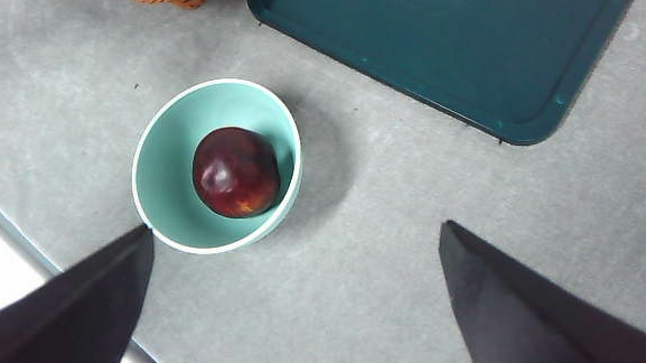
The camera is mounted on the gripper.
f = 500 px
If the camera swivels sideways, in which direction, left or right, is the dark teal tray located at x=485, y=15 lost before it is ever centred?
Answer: left
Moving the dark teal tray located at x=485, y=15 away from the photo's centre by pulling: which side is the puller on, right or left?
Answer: right
